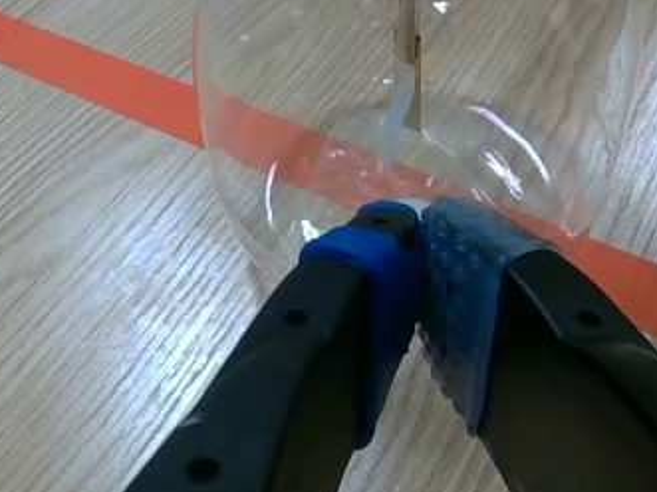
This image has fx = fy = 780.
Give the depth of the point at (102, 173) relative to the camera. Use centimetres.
22.1 centimetres.
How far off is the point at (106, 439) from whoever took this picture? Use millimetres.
172 millimetres.
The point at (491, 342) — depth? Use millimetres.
120 millimetres.
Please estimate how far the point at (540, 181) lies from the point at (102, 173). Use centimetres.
12.0 centimetres.
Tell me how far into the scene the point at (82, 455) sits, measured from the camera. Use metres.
0.170 metres.
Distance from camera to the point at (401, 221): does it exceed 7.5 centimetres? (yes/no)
Yes.
